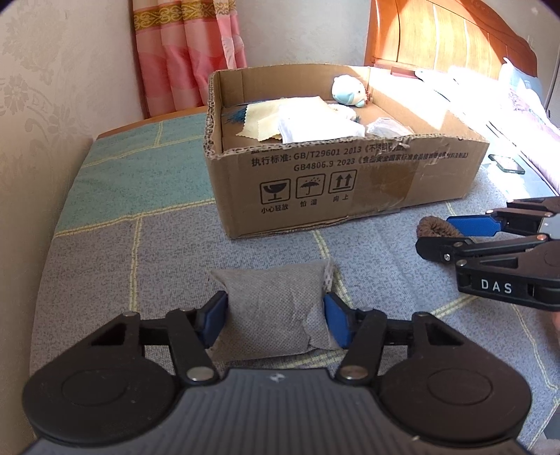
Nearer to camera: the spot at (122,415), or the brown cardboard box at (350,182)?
the spot at (122,415)
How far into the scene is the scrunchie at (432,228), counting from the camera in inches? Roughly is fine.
around 7 inches
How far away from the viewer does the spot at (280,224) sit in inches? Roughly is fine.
around 8 inches
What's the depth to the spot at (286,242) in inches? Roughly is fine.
around 8 inches
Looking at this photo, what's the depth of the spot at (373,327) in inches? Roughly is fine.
around 3 inches
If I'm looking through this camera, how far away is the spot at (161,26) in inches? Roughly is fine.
around 19 inches
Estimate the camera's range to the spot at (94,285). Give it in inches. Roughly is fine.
around 7 inches
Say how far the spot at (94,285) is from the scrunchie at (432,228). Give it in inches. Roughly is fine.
around 11 inches
